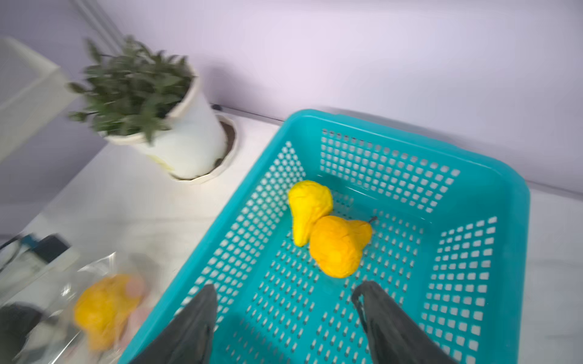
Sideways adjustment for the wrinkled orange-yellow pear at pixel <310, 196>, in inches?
It's 1.1 in to the right.

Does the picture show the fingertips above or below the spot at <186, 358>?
The fingertips appear above the spot at <186, 358> in the picture.

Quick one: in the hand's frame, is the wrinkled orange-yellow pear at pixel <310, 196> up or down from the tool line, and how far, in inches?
The TCP, moving up or down in the gripper frame to center on the wrinkled orange-yellow pear at pixel <310, 196>, needs to go 2.2 in down.

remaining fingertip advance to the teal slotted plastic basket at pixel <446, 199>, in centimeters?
Estimated 15.3 cm.

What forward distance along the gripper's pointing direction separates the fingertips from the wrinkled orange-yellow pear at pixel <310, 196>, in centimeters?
17.3 cm or so.

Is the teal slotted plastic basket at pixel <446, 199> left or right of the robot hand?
Right, that's it.

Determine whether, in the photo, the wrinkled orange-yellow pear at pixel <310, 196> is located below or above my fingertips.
The wrinkled orange-yellow pear at pixel <310, 196> appears above the fingertips in the photo.

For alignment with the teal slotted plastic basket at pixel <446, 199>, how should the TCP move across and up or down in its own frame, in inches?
It's 7.6 in to the right and 1.8 in down.

